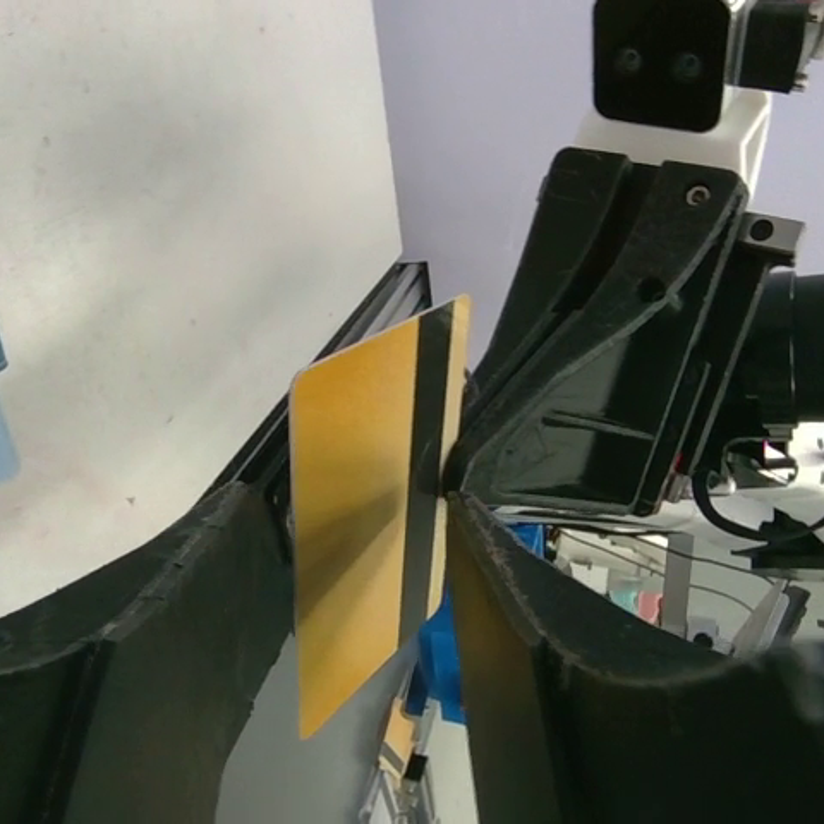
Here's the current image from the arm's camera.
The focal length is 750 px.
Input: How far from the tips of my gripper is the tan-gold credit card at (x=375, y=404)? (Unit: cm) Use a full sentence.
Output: Distance from the claw tips to the tan-gold credit card at (x=375, y=404) is estimated at 2.4 cm.
